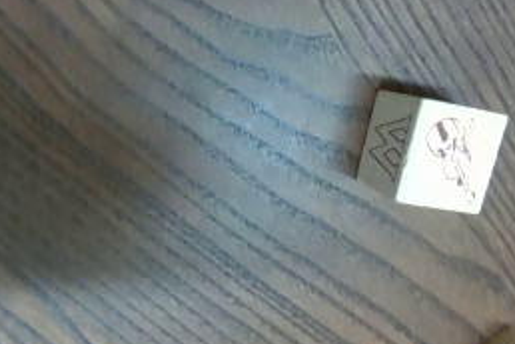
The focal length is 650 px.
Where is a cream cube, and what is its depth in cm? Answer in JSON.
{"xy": [430, 151], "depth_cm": 19.0}
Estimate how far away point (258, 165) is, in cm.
21.0
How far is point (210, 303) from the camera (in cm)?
22.1
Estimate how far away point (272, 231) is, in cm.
21.8
